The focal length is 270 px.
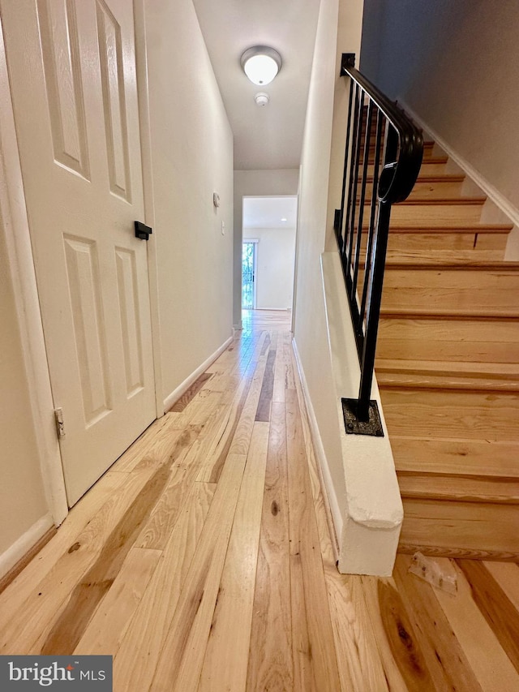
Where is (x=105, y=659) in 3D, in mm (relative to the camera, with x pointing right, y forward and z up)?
(-300, 528, -614)

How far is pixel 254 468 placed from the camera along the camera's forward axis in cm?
111

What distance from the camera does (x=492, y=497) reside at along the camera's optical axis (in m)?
0.76

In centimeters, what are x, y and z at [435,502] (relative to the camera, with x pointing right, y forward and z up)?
(51, 79, -46)

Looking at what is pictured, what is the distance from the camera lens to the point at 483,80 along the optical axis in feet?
5.03

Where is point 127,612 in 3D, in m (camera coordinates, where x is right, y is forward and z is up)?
(-0.30, 0.61, -0.60)

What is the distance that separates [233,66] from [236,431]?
3.02 metres

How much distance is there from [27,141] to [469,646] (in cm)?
158

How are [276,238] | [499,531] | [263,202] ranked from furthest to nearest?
[276,238] > [263,202] > [499,531]

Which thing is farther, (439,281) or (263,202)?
(263,202)

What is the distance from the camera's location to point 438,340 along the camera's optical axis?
3.49ft

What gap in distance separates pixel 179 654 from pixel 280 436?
0.87m

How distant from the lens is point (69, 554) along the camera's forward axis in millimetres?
743

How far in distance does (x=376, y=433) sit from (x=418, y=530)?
0.33 m

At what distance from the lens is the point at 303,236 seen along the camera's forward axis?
2.65m

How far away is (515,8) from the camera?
1.34 metres

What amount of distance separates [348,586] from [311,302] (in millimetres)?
1407

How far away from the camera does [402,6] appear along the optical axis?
93.4 inches

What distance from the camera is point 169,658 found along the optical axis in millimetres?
533

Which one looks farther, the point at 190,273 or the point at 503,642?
the point at 190,273

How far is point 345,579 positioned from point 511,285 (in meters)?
1.26

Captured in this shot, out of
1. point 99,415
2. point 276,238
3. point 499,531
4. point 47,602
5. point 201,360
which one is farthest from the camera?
point 276,238

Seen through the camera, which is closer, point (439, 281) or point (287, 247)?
point (439, 281)
